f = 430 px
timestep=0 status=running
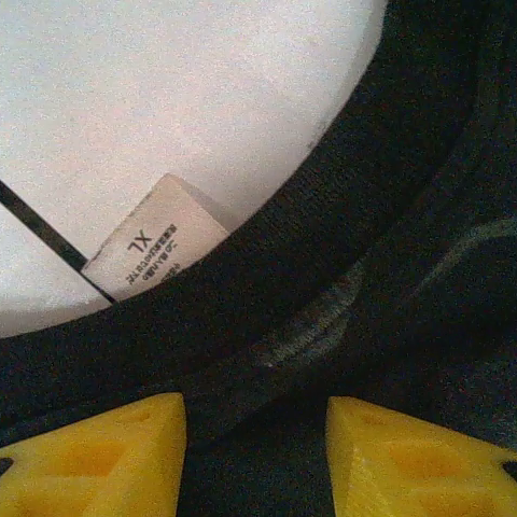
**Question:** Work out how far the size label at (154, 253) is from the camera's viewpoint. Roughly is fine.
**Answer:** 0.10 meters

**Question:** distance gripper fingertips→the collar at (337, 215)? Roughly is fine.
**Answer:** 0.05 meters

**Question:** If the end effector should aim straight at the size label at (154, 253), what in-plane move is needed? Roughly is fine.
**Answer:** left by 0.02 meters, up by 0.03 meters

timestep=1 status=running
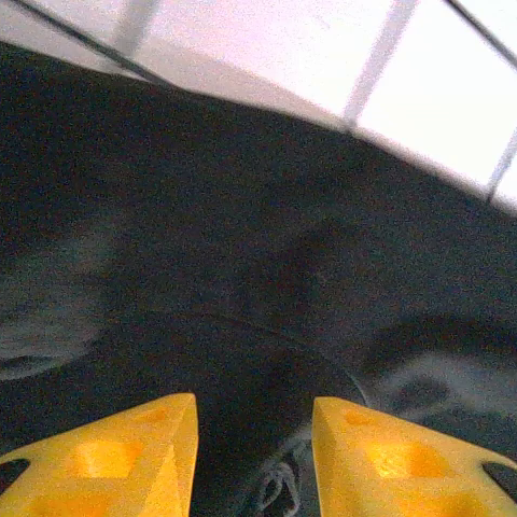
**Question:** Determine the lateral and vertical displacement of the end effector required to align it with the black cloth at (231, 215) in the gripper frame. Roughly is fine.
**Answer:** left by 0.01 meters, up by 0.01 meters

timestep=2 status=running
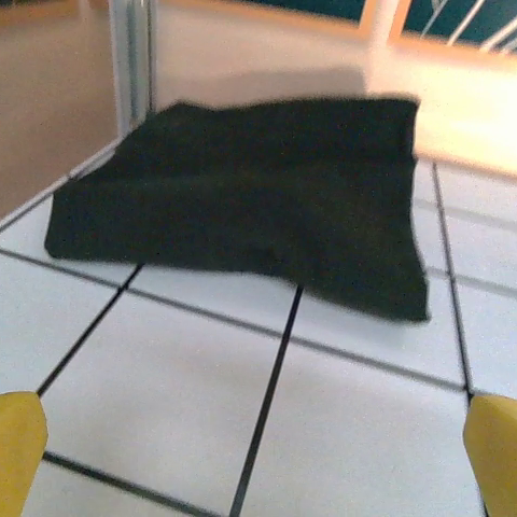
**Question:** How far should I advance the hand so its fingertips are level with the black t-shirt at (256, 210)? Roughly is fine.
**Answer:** 0.18 meters

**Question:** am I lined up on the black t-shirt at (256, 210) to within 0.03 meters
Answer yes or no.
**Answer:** yes

